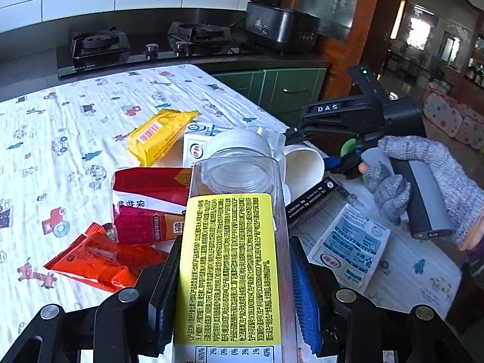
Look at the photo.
**Question:** Which way should a virtual pan shift the view, right or left, so that the orange packet @ (103, 255) drifts toward the centre?
(A) left (B) right
**Answer:** (A) left

**Question:** Does nudging the red-and-white pouch on its left side, as the camera sees it, move it farther or closer, relative to the cup?
(A) farther (B) closer
**Answer:** (B) closer

**Question:** Which of the orange packet @ (103, 255) or the cup would a ball rolled straight from the camera at constant speed hit first, if aimed at each in turn?
(A) the orange packet (B) the cup
**Answer:** (A) the orange packet

**Question:** In Hebrew reading order, which of the cup or the orange packet @ (103, 255) would be read last?
(A) the orange packet (B) the cup
**Answer:** (A) the orange packet

**Question:** With two side-by-side cameras at this spot, which would have the bigger pixel offset between views: the orange packet @ (103, 255) or the yellow packet @ (160, 135)?
(A) the yellow packet (B) the orange packet
**Answer:** (B) the orange packet

**Question:** Cutting away the image from the bottom up, is the orange packet @ (103, 255) gone before the cup?
(A) no (B) yes
**Answer:** (B) yes

